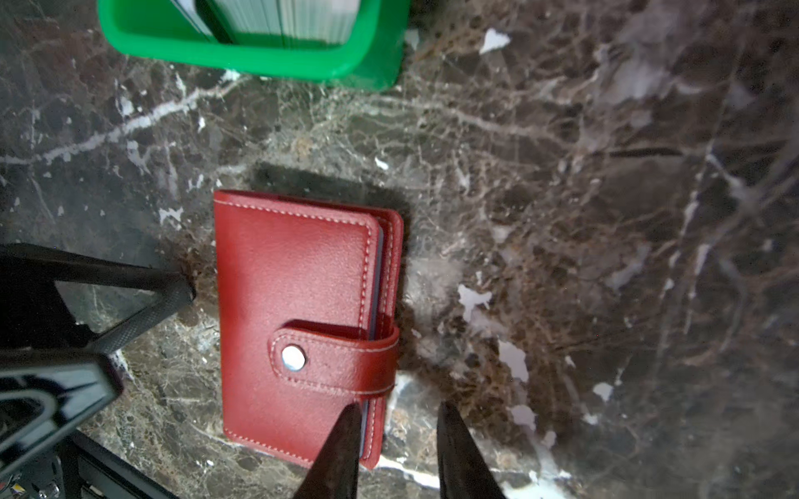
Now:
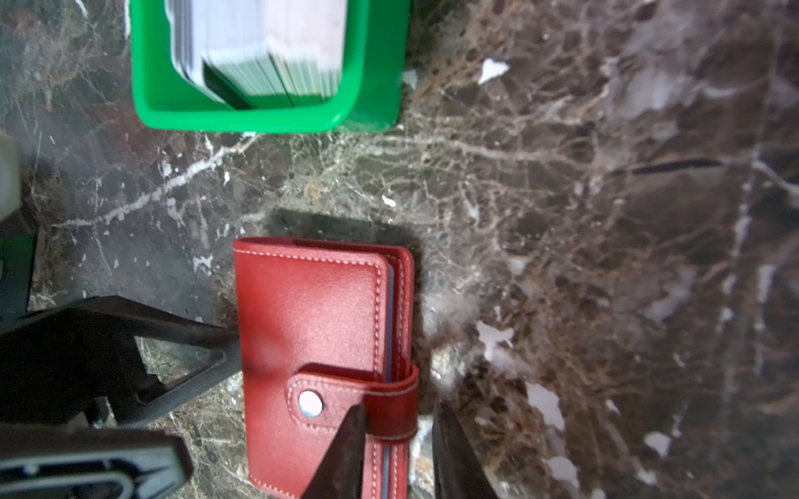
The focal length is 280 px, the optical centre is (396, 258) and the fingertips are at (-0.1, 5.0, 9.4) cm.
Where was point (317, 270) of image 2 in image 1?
[306, 227]
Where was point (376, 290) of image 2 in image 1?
[365, 251]
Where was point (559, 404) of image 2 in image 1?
[525, 359]
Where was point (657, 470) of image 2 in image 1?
[599, 413]
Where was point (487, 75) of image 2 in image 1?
[489, 45]
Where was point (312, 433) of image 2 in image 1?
[293, 387]
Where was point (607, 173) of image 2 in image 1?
[588, 153]
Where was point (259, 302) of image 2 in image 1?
[242, 257]
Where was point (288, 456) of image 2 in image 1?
[267, 409]
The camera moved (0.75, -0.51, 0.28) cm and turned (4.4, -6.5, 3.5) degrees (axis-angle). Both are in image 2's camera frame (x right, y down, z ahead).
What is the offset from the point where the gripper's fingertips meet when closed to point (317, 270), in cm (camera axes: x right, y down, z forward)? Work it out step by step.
In image 1: (306, 227)
Lens distortion: small
With the camera's turn undone = (306, 227) rotated by (-4.4, 6.5, -3.5) degrees = (339, 254)
Shift in x = 339 − 317 = 22 px
Pixels from centre = 339 − 396 = -57 px
Depth = (focal length × move right − pixels from centre × move ahead) ÷ shift = (280 × 0.75 − (-57) × 0.28) ÷ 22 = (210 − (-15.96)) ÷ 22 = 225.96 ÷ 22 = 10.3 cm
Right of the camera = (x − centre x) × depth ÷ focal length = (317 − 396) × 10.3 ÷ 280 = -2.9 cm
Down from the camera = (y − centre y) × depth ÷ focal length = (270 − 258) × 10.3 ÷ 280 = 0.4 cm
From the fingertips = (right, down, depth) − fingertips = (-2.9, 0.4, 10.3) − (-0.1, 5.0, 9.4) = (-2.8, -4.6, 0.9) cm
Between the fingers? no
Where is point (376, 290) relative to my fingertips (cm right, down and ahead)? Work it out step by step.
In image 1: (365, 251)
Lens distortion: small
With the camera's turn undone = (365, 251) rotated by (-4.4, 6.5, -3.5) degrees = (397, 273)
Shift in x = 397 − 376 = 21 px
Pixels from centre = 397 − 396 = 1 px
Depth = (focal length × move right − pixels from centre × move ahead) ÷ shift = (280 × 0.75 − 1 × 0.28) ÷ 21 = (210 − 0.28) ÷ 21 = 209.72 ÷ 21 = 10.0 cm
Right of the camera = (x − centre x) × depth ÷ focal length = (376 − 396) × 10.0 ÷ 280 = -0.7 cm
Down from the camera = (y − centre y) × depth ÷ focal length = (290 − 258) × 10.0 ÷ 280 = 1.1 cm
From the fingertips = (right, down, depth) − fingertips = (-0.7, 1.1, 10.0) − (-0.1, 5.0, 9.4) = (-0.6, -3.9, 0.6) cm
Between the fingers? no
